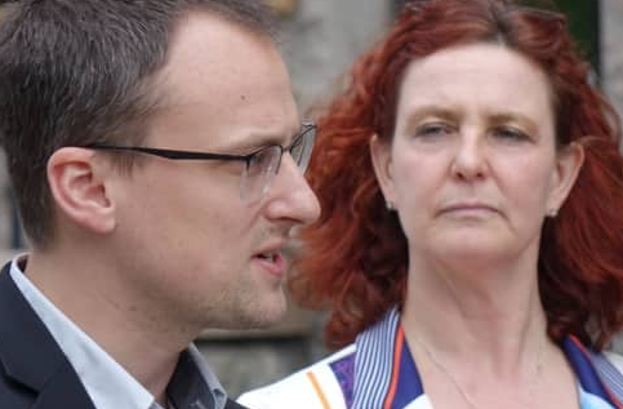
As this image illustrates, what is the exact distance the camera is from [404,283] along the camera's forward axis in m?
7.10

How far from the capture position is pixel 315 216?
4957 mm

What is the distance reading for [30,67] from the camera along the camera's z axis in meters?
4.75

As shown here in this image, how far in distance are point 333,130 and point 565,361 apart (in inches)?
31.4

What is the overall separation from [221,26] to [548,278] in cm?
260

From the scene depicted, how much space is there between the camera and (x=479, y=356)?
6744 mm

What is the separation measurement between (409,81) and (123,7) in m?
2.13

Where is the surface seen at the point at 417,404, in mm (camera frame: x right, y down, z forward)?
(218, 413, 6428)

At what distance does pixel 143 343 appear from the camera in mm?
4709

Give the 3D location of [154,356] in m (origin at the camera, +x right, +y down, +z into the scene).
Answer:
(-0.24, 0.23, 4.73)

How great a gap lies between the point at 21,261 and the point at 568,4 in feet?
19.9

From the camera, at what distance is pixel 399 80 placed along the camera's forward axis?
6951 mm

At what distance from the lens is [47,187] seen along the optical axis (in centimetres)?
482

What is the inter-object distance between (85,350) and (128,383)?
8cm

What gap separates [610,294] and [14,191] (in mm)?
2640

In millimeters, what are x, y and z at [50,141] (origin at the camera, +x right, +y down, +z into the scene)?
(-399, -97, 4770)

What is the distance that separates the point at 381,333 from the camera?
22.4 ft

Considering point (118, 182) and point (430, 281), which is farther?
point (430, 281)

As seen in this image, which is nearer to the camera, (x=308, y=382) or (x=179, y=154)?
(x=179, y=154)

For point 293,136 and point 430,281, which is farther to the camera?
point 430,281

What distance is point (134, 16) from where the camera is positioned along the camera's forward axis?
4.78m
